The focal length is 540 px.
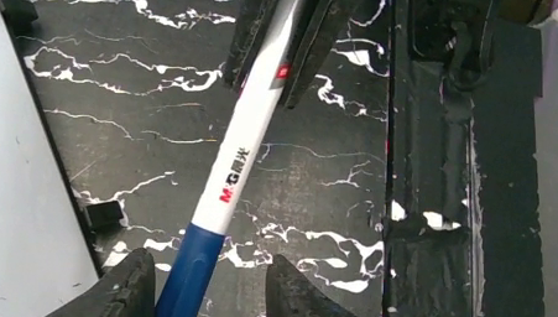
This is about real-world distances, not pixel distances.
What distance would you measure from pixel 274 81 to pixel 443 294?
29.9cm

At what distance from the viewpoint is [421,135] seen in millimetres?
428

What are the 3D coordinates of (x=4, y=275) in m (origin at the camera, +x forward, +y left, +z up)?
(0.249, 0.137, -0.058)

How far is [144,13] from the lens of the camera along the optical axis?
0.406 meters

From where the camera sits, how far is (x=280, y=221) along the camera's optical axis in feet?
1.245

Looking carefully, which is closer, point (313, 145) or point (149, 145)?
point (149, 145)

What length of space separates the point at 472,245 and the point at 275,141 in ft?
0.538

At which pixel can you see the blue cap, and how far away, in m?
(184, 294), 0.134 m

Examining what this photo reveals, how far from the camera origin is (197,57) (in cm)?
40.4

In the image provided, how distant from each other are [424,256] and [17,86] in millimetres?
304

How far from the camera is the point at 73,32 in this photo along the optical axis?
0.388 metres

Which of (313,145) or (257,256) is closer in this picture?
(257,256)

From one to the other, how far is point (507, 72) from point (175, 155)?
0.922ft

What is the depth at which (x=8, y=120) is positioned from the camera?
30.4cm

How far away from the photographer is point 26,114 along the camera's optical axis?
0.323 meters

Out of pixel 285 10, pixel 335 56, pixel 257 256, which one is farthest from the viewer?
pixel 335 56

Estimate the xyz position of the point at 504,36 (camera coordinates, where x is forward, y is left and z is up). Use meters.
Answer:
(0.474, -0.185, 0.100)

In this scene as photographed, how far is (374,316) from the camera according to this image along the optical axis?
1.226 ft
